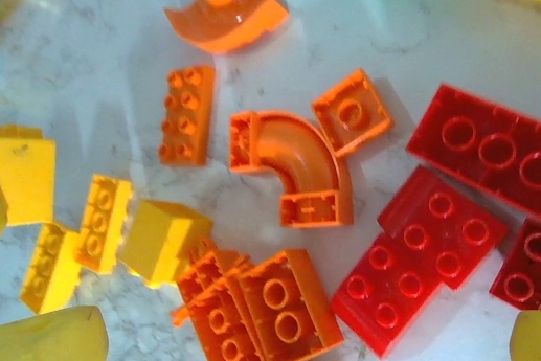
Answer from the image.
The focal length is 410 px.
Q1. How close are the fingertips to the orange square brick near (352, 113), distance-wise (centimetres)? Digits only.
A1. 12.8

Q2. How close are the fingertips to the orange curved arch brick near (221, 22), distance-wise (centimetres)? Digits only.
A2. 20.8

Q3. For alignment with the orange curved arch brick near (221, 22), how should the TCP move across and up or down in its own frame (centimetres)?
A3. 5.4 left / 5.0 up

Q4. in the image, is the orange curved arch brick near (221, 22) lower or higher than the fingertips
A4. higher

